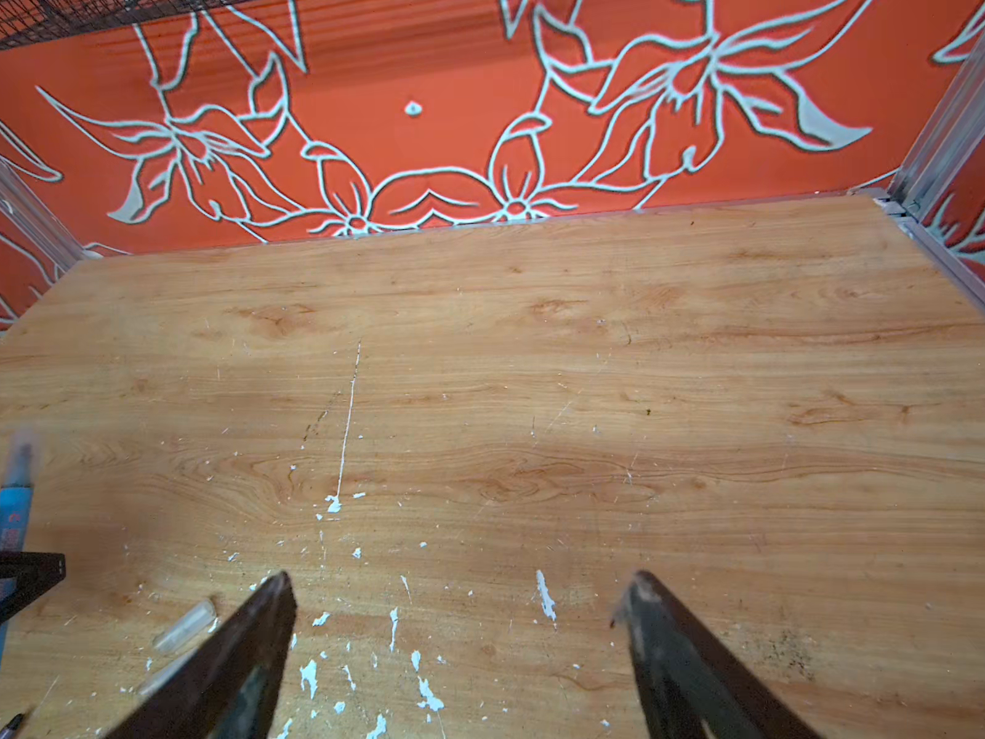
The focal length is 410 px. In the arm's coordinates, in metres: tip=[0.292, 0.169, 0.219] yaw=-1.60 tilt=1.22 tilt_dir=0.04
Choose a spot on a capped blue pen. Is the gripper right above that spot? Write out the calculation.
Capped blue pen: at (4, 531)
Where the gripper would land: (523, 700)
Error right in the picture ≈ -0.291 m
Error up in the picture ≈ 0.073 m
Picture right, in the arm's axes = (cos(yaw), sin(yaw)) = (cos(-1.60), sin(-1.60)) = (-0.029, -1.000)
Picture up, in the arm's axes = (-sin(yaw), cos(yaw)) = (1.000, -0.029)
Move = error right * picture right + error up * picture up = -0.291 * (-0.029, -1.000) + 0.073 * (1.000, -0.029) = (0.081, 0.289) m
New position = tip + move = (0.292, 0.169) + (0.081, 0.289) = (0.373, 0.458) m
Length of the move = sqrt(0.081^2 + 0.289^2) = 0.300 m
Lined up (within 0.02 m)? 0.300 >= 0.02, so no
